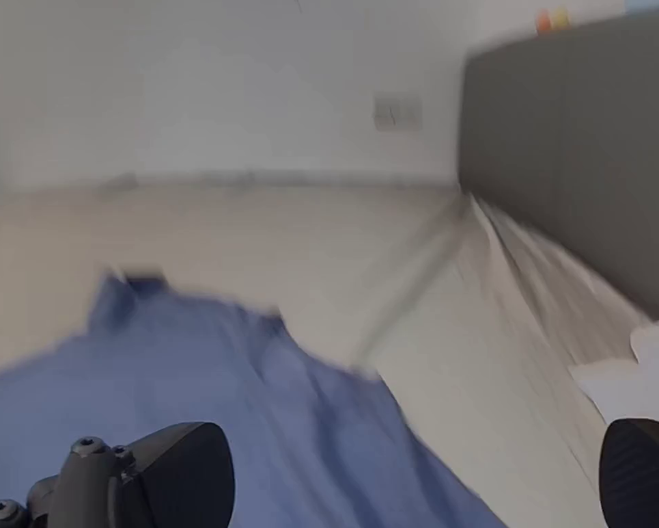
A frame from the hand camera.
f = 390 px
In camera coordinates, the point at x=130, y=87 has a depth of 131.4 cm.
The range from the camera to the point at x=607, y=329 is 45.6 cm.
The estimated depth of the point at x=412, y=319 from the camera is 53.2 cm.
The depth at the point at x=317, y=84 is 132.7 cm.
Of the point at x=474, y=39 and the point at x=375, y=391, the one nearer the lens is the point at x=375, y=391.
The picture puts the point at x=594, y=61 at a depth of 53.9 cm.
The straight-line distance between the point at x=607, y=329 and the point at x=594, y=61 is 50.2 cm.
